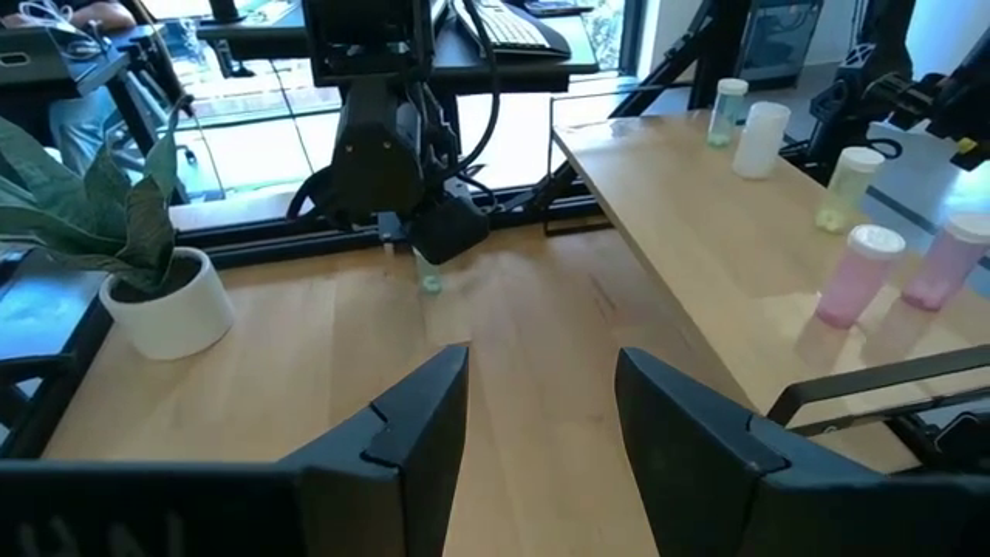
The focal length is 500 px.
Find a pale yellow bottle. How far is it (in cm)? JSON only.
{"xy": [860, 161], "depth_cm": 35.4}
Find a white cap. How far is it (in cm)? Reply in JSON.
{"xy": [877, 242], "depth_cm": 28.0}
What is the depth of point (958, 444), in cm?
37.2
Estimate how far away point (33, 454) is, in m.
0.422
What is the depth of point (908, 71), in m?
0.656
